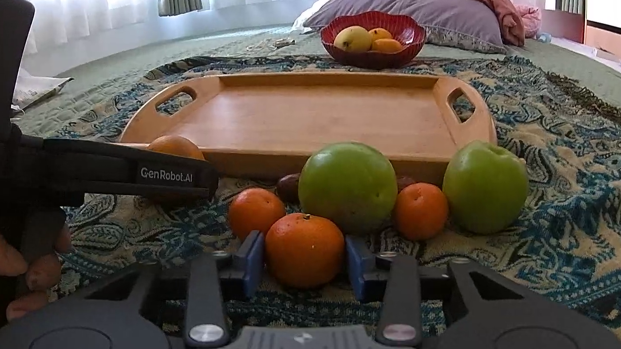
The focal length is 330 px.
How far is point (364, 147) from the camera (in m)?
0.193
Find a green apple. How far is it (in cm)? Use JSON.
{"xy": [484, 186], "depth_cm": 16.8}
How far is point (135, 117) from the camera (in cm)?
32.5
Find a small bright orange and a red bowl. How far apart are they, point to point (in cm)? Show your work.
Small bright orange: pixel (420, 213), depth ≈ 18.0 cm
Red bowl: pixel (405, 30), depth ≈ 65.7 cm
Gap in the image plane ≈ 34.3 cm
Depth gap = 65.7 − 18.0 = 47.7 cm
Total distance = √(gap in the image plane² + depth gap²) = √(34.3² + 47.7²) = 58.8 cm
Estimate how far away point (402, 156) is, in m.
0.228
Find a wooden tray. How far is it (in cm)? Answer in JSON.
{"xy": [258, 127], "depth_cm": 34.2}
